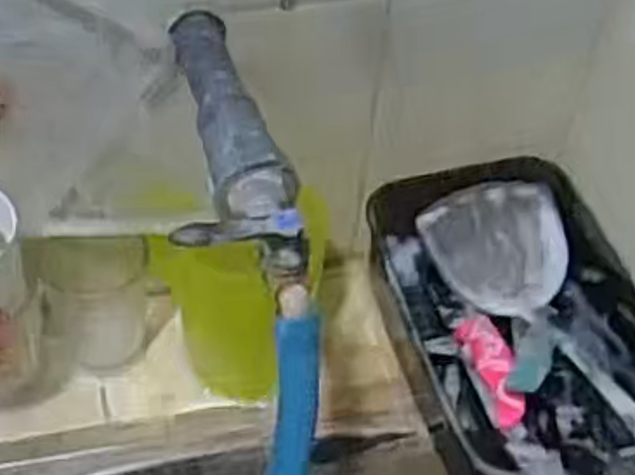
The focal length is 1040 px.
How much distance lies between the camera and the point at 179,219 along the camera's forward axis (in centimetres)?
61.4

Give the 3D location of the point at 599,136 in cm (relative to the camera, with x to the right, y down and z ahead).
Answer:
(17.2, -6.1, 66.0)

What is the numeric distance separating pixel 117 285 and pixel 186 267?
0.278 ft

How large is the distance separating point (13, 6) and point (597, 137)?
35.6 cm

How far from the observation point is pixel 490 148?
70.2 cm

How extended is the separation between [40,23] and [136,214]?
12.1 centimetres

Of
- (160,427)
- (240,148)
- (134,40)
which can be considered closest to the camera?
(240,148)

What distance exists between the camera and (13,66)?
0.56 meters

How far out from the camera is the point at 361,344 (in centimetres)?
70.7

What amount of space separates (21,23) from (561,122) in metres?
0.35

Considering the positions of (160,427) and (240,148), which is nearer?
(240,148)

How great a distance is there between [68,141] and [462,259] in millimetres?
276

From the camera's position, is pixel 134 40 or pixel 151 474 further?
pixel 151 474

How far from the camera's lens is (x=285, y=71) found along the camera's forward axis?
0.62 metres

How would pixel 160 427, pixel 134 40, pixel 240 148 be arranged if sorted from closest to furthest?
pixel 240 148 < pixel 134 40 < pixel 160 427

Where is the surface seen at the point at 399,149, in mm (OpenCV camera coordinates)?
(53, -56, 693)

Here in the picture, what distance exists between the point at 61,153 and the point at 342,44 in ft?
0.57

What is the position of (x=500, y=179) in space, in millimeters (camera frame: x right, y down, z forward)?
(125, -39, 730)

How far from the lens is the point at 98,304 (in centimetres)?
67.8

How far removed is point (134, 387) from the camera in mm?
665

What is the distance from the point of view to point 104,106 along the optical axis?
579mm

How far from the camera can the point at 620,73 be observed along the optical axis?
632mm

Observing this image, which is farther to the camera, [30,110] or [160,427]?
[160,427]
